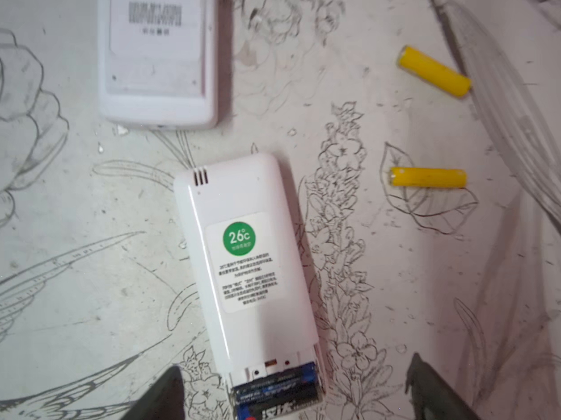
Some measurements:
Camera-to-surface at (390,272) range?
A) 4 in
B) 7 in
B) 7 in
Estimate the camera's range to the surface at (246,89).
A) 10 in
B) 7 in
B) 7 in
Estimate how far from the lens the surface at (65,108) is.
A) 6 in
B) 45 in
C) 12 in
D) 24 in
A) 6 in
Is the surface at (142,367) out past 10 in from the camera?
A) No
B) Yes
A) No
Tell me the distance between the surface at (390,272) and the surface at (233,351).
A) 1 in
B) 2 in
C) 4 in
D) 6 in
C) 4 in
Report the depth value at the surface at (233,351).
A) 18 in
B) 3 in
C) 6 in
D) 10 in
C) 6 in
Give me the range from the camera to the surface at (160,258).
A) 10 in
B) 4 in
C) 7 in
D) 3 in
C) 7 in
